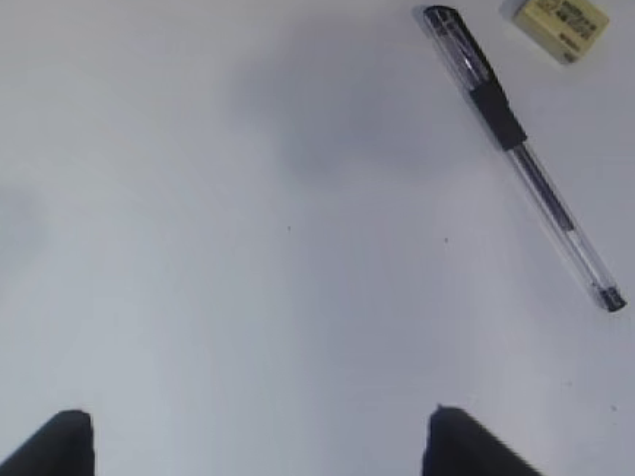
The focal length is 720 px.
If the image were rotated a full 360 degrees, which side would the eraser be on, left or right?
Right.
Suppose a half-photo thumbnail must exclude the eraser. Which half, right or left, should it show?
Left.
